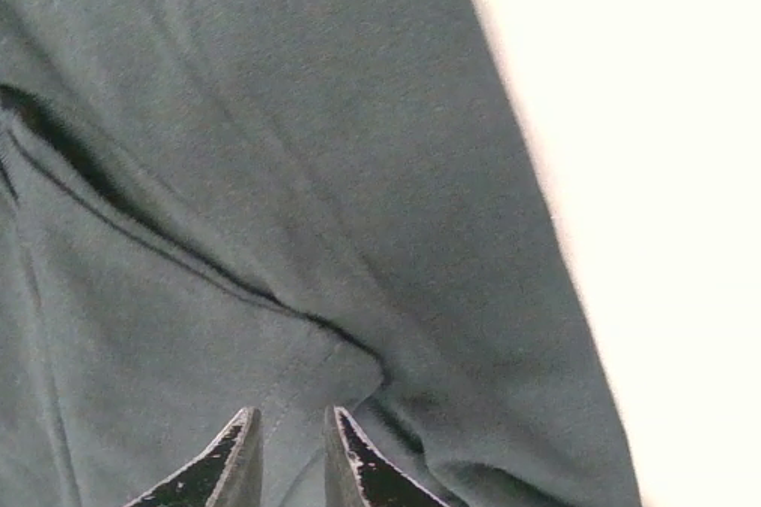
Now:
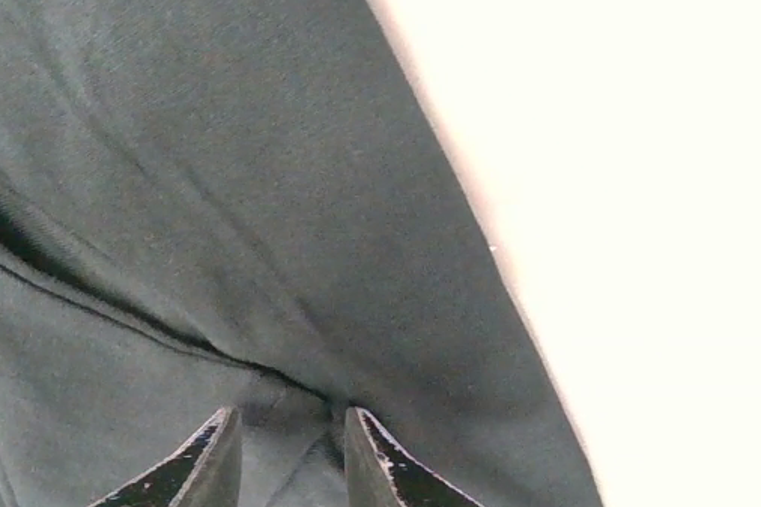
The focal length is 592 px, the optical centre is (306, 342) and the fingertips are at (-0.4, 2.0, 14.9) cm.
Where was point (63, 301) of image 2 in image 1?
[139, 243]
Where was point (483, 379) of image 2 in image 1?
[531, 342]
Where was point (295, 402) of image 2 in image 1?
[348, 357]
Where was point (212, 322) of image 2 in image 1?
[279, 272]
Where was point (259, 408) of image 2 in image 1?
[312, 362]
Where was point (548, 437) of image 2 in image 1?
[588, 402]
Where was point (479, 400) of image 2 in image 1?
[523, 362]
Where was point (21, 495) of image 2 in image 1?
[73, 440]
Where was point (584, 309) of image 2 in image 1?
[633, 278]
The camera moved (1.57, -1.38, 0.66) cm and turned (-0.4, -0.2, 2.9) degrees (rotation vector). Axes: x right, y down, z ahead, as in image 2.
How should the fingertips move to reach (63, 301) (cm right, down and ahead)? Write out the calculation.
In image 1: (139, 243)
Lens distortion: small
Corrected for the turn = (139, 243) rotated by (0.4, 0.2, -2.9) degrees = (136, 247)
Disparity in x = 136 − 63 = 73 px
Pixels from centre = 136 − 306 = -170 px
Depth = (focal length × move right − pixels from centre × move ahead) ÷ disparity = (592 × 1.57 − (-170) × 0.66) ÷ 73 = (929.44 − (-112.2)) ÷ 73 = 1041.64 ÷ 73 = 14.3 cm
Right of the camera = (x − centre x) × depth ÷ focal length = (63 − 306) × 14.3 ÷ 592 = -5.9 cm
Down from the camera = (y − centre y) × depth ÷ focal length = (301 − 342) × 14.3 ÷ 592 = -1.0 cm
From the fingertips = (right, down, depth) − fingertips = (-5.9, -1.0, 14.3) − (-0.4, 2.0, 14.9) = (-5.5, -3.0, -0.6) cm
Would the fingertips close on that exact spot? no
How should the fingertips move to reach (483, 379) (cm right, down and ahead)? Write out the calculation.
In image 1: (531, 342)
Lens distortion: small
Corrected for the turn = (531, 342) rotated by (0.4, 0.2, -2.9) degrees = (533, 326)
Disparity in y = 326 − 379 = -53 px
Pixels from centre = 326 − 342 = -16 px
Depth = (focal length × move down − pixels from centre × move ahead) ÷ disparity = (592 × (-1.38) − (-16) × 0.66) ÷ (-53) = (-816.96 − (-10.56)) ÷ (-53) = -806.4 ÷ (-53) = 15.2 cm
Right of the camera = (x − centre x) × depth ÷ focal length = (483 − 306) × 15.2 ÷ 592 = 4.5 cm
Down from the camera = (y − centre y) × depth ÷ focal length = (379 − 342) × 15.2 ÷ 592 = 0.9 cm
From the fingertips = (right, down, depth) − fingertips = (4.5, 0.9, 15.2) − (-0.4, 2.0, 14.9) = (4.9, -1.1, 0.3) cm
Would the fingertips close on that exact spot? maybe
